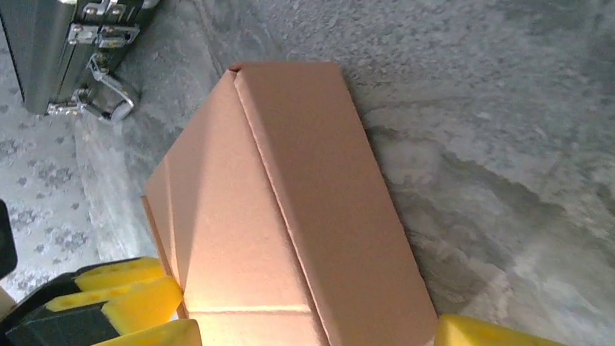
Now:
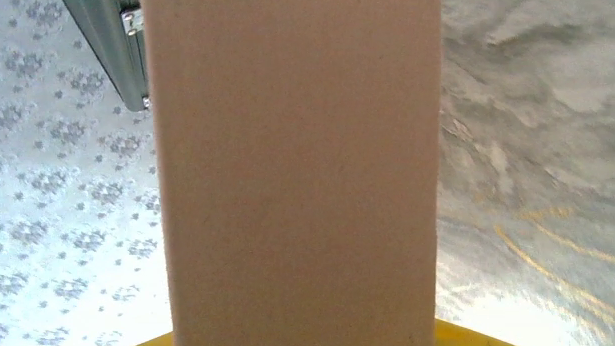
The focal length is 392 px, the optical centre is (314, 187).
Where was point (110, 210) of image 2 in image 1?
out of view
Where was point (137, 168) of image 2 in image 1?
[3, 174]
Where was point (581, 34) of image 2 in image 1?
[396, 136]
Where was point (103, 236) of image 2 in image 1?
out of view
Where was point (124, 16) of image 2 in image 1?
[73, 26]
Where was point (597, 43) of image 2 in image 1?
[403, 143]
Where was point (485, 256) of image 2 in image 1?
hidden
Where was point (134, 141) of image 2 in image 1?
[12, 145]
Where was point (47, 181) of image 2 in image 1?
out of view
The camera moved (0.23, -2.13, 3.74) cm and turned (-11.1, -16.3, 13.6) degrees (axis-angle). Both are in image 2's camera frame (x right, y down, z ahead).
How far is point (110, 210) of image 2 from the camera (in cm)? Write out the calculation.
Same point in image 1: out of view, so can't triangulate
Depth by eye ≈ 67.4 cm
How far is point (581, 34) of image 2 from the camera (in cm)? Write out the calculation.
Same point in image 1: (396, 136)
Lens distortion: small
Without the rotation = (396, 136) rotated by (11.1, 16.3, -13.6) degrees = (503, 10)
Disparity in x = 503 − 581 = -78 px
Pixels from centre = 503 − 314 = 189 px
Depth = (focal length × move right − pixels from centre × move ahead) / disparity = (392 × 0.23 − 189 × 3.74) / (-78) = (90.16 − 706.86) / (-78) = -616.7 / (-78) = 7.9 cm
